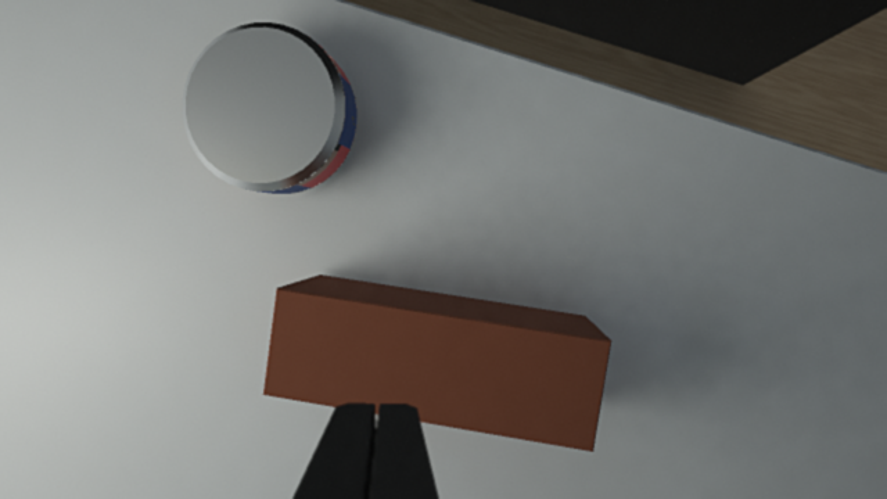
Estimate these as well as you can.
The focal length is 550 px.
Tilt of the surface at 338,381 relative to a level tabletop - 0 degrees
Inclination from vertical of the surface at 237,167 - 90 degrees
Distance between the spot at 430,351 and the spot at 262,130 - 13.8 cm
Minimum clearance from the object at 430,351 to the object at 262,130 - 4.7 cm
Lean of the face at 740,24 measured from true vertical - 0 degrees
